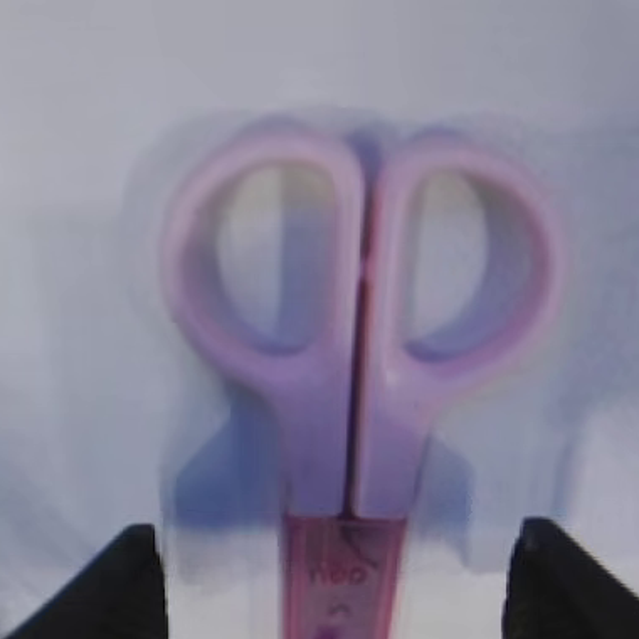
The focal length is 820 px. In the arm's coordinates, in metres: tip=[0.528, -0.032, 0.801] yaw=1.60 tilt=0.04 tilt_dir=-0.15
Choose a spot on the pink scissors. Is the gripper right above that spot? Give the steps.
Pink scissors: pixel (355, 421)
Going straight down, the gripper lands at: (333, 544)
Gap right in the picture ≈ 0.003 m
Gap up in the picture ≈ 0.019 m
Picture right, in the arm's axes = (cos(yaw), sin(yaw)) = (cos(1.60), sin(1.60)) = (-0.029, 1.000)
Picture up, in the arm's axes = (-sin(yaw), cos(yaw)) = (-1.000, -0.029)
Move = gap right × picture right + gap up × picture up = 0.003 × (-0.029, 1.000) + 0.019 × (-1.000, -0.029) = (-0.019, 0.002) m
New position = tip + move = (0.528, -0.032) + (-0.019, 0.002) = (0.509, -0.030) m
Length of the move = √((-0.019)² + 0.002²) = 0.019 m
Lined up (within 0.02 m)? 0.019 < 0.02, so yes
